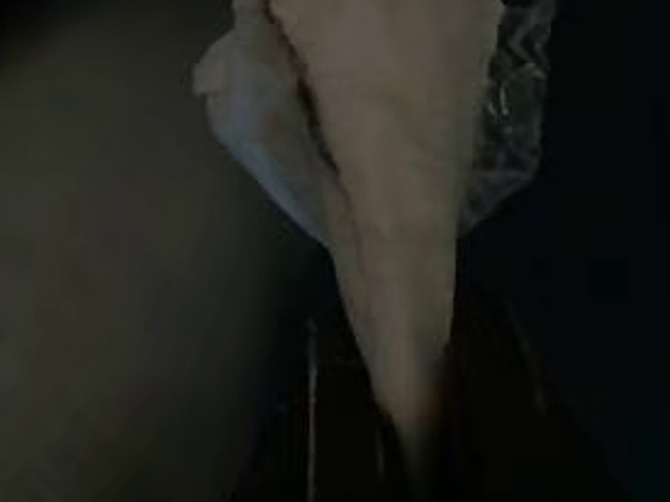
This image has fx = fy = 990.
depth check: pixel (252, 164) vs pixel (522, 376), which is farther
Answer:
pixel (252, 164)
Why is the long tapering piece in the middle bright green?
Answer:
It isn't bright green; it looks a dull beige or pale tan.
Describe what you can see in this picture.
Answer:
The scene is very dark and blurry. A pale, beige piece that looks like cloth or paper tapers downward in the middle, with thin, see-through material sticking out on both sides. The left side of the background is a dim greyish brown, and the right side is almost black.
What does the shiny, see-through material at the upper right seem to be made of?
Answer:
Thin clear plastic
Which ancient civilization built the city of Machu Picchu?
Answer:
The Inca built Machu Picchu in the 15th century.
